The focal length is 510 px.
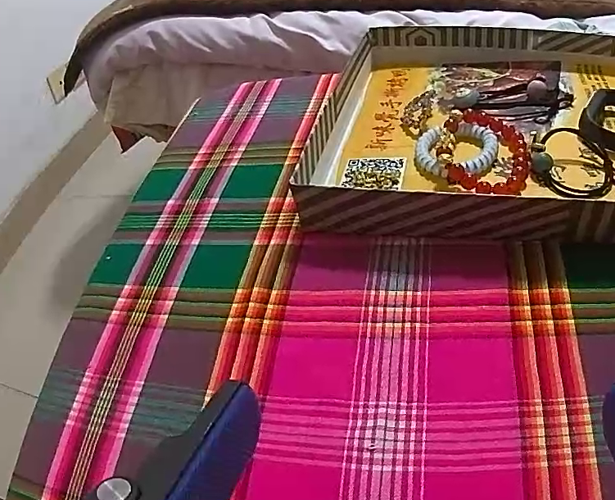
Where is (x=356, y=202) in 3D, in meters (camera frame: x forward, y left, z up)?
(0.261, -0.025, 0.025)

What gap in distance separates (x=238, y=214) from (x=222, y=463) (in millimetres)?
228

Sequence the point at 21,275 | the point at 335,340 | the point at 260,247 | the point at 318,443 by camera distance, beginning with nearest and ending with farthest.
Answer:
the point at 318,443, the point at 335,340, the point at 260,247, the point at 21,275

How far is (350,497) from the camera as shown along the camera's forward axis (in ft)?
0.589

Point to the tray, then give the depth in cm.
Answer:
(558, 229), 23.5 cm

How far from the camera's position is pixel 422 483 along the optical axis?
0.580 feet

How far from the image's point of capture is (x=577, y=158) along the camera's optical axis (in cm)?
28.4

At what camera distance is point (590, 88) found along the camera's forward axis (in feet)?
1.132

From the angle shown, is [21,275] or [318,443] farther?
[21,275]

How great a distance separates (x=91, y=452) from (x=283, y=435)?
3.91 inches

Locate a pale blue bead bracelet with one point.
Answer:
(453,153)

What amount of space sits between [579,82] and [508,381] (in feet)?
0.931

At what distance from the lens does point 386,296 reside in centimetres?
24.7

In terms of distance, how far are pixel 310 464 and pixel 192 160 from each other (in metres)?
0.255

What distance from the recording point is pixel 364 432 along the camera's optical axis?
19.8cm

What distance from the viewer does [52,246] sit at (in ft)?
4.070

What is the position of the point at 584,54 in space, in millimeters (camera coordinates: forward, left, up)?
(364, -231, 173)

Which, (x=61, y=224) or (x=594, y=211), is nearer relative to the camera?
(x=594, y=211)

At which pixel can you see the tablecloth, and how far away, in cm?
(440, 370), 21.0 cm

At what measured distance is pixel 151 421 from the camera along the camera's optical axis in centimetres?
22.3
